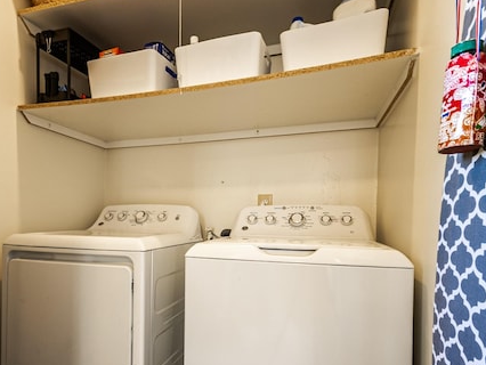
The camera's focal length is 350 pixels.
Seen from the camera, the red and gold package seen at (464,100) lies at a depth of 60.4 cm.
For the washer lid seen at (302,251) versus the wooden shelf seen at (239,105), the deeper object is the wooden shelf.
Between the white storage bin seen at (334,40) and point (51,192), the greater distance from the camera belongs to point (51,192).
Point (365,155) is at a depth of 161.1 cm.
